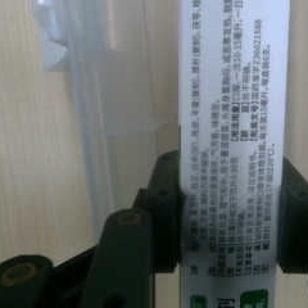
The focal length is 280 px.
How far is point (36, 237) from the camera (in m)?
0.210
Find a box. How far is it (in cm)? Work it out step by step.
Location: (232, 127)
Edges: (179, 153), (283, 154)
Apparent size = √((283 - 179)² + (154 - 153)²) = 104 px
Real size ≈ 3.0 cm
Distance = focal length × real size / apparent size = 280 × 3.0 / 104 = 8.1 cm
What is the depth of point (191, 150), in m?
0.078
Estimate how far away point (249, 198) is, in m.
0.081
